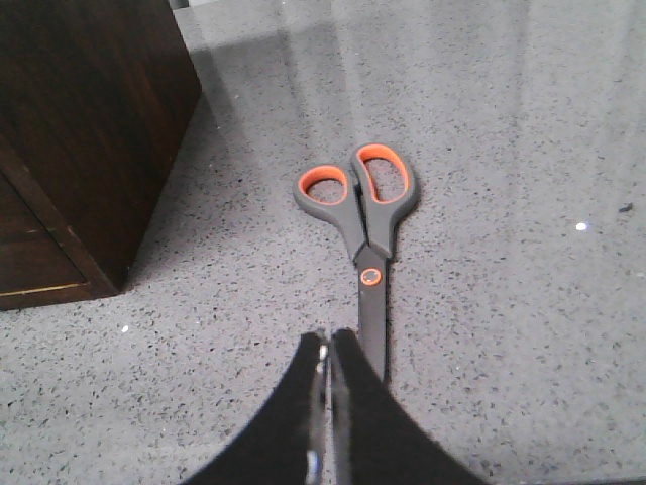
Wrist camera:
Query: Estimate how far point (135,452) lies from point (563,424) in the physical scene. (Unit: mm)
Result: Roughly 181 mm.
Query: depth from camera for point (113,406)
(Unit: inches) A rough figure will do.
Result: The camera is 10 in from point (113,406).
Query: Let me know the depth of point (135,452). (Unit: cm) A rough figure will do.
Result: Its depth is about 22 cm.
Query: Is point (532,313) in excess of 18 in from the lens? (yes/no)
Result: No
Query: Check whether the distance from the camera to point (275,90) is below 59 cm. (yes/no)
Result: Yes
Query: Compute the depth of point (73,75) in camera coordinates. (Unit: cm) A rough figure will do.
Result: The depth is 27 cm.
